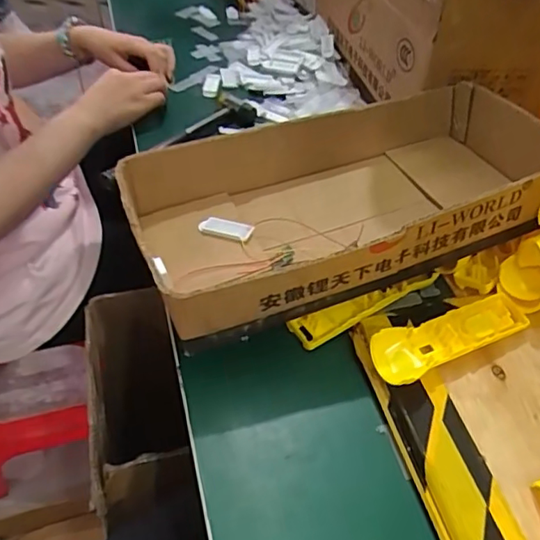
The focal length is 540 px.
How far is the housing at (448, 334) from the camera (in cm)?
49.8
